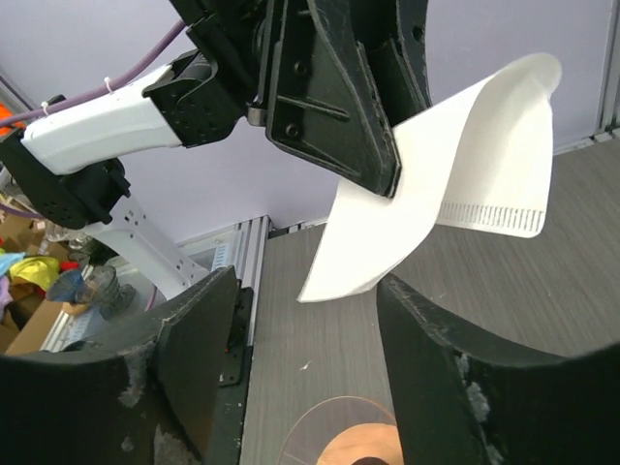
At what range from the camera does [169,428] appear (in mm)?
80

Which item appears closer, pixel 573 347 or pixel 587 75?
pixel 573 347

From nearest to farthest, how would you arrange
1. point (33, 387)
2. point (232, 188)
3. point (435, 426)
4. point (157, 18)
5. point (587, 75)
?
point (33, 387) → point (435, 426) → point (157, 18) → point (587, 75) → point (232, 188)

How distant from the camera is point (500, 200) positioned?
0.407 feet

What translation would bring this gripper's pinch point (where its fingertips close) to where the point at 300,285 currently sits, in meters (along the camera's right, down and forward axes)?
(-0.018, 0.083, 0.576)

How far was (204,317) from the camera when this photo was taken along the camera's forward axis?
0.345ft

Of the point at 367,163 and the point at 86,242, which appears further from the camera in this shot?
the point at 86,242

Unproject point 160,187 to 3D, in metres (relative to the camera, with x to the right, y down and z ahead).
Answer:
(-0.344, -0.102, 0.859)

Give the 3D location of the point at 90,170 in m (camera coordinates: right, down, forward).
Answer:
(-0.256, -0.072, 0.435)

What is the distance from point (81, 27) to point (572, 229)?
0.85 m

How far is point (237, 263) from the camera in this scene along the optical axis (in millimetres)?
834

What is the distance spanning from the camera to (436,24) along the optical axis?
1.997 feet

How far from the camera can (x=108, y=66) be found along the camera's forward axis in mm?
655

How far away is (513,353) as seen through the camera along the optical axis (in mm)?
69

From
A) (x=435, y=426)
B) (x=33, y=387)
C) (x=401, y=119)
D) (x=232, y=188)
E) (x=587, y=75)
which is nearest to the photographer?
(x=33, y=387)

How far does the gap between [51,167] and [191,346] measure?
0.40 metres

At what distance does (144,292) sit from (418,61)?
2.840ft

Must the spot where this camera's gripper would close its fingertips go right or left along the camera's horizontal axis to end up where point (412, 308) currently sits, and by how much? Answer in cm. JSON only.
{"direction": "right", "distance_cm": 3.0}

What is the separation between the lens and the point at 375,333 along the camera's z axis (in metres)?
0.60

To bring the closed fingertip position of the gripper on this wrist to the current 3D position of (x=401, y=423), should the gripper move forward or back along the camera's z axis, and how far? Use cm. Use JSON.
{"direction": "back", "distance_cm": 4.4}

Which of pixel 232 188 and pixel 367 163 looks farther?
pixel 232 188

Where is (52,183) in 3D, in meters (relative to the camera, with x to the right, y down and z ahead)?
(-0.276, -0.052, 0.400)

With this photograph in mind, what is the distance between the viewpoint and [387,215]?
0.493 ft

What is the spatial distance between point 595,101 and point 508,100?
2.521ft

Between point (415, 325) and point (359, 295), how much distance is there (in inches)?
22.62

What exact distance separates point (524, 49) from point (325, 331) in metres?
0.58

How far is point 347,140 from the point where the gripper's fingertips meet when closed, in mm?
61
